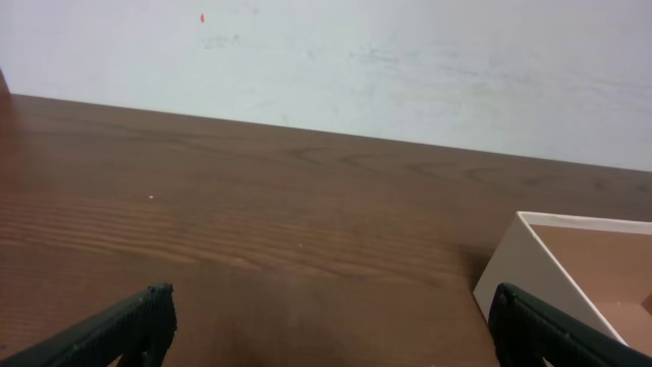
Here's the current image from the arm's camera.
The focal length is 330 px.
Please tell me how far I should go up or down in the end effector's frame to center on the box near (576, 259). down: 123mm
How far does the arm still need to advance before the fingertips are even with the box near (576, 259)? 171mm
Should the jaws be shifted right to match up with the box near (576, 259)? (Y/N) Y
